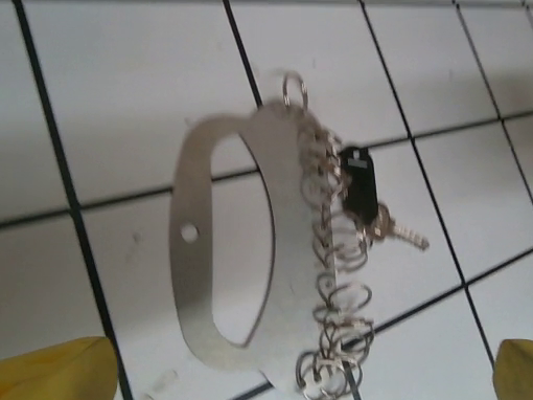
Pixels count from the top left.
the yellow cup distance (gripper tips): Not found
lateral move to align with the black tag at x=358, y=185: Right 3.2 centimetres
